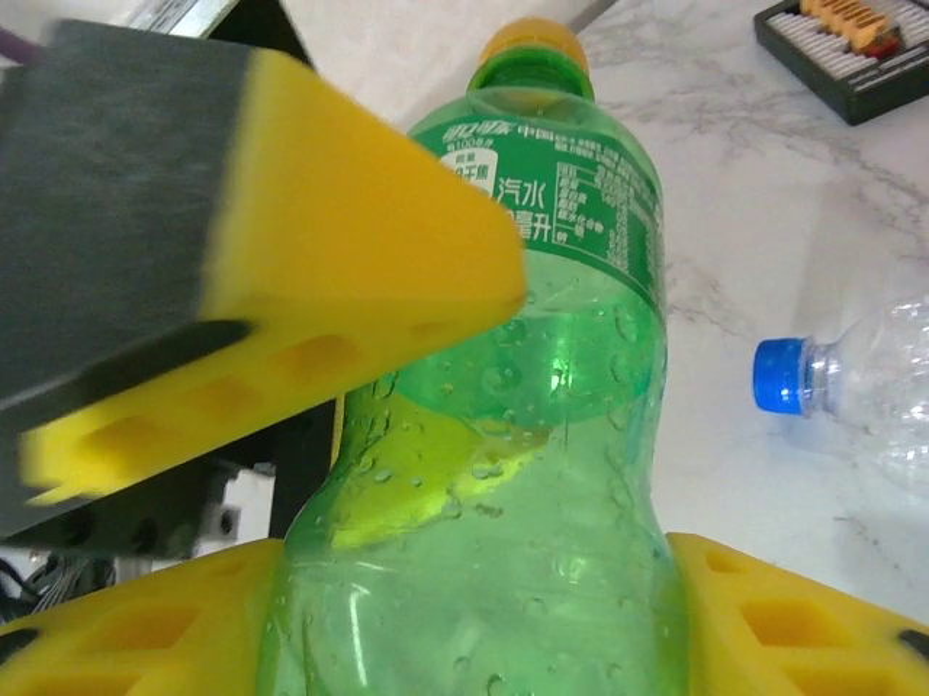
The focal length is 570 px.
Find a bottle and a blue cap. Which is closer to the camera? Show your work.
Bottle: at (479, 550), depth: about 6.8 cm
Blue cap: at (778, 355), depth: about 21.8 cm
Comparison: 6.8 < 21.8
Closer to the camera: bottle
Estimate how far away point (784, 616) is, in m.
0.070
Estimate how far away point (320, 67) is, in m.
0.548
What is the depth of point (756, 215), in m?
0.315
